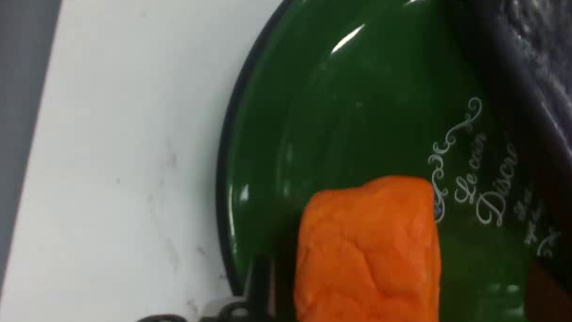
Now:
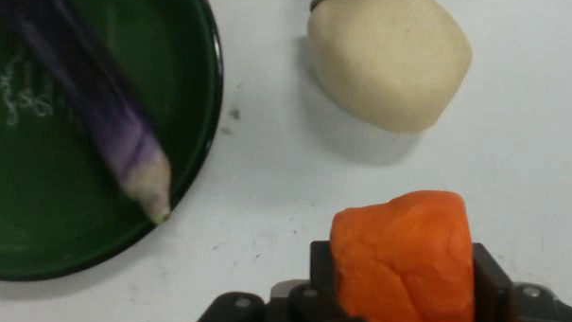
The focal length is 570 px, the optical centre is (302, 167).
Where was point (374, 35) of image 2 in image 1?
out of view
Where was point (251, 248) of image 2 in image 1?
out of view
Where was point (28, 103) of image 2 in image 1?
[470, 200]
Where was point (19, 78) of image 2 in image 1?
[466, 160]
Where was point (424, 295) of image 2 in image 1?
moved
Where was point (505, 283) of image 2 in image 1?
on the gripper
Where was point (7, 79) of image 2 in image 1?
[447, 156]
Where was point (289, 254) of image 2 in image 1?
out of view
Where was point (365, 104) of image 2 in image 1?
out of view
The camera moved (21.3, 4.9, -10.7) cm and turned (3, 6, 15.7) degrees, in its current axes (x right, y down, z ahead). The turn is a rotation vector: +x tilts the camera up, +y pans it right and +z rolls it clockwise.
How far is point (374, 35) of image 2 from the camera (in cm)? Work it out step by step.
Match in image 1: out of view, so can't triangulate
Depth ≈ 28.8 cm
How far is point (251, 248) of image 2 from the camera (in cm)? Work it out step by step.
Match in image 1: out of view, so can't triangulate
Depth ≈ 33.7 cm
